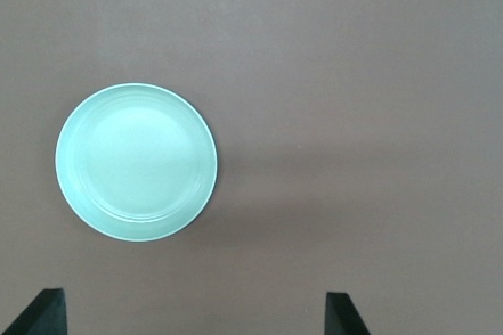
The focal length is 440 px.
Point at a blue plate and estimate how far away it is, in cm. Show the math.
Location: (136, 149)
Endpoints: (56, 162), (216, 162)
Apparent size = 216 − 56 = 160 px
Actual size ≈ 19.7 cm
Depth = focal length × actual size ÷ apparent size = 440 × 19.7 ÷ 160 = 54.2 cm
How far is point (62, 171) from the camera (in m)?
0.54
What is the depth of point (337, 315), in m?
0.13
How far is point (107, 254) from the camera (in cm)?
58.2
